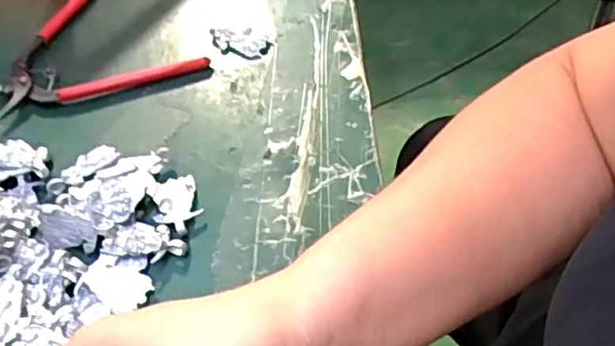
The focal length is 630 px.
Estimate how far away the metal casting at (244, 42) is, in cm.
43.9
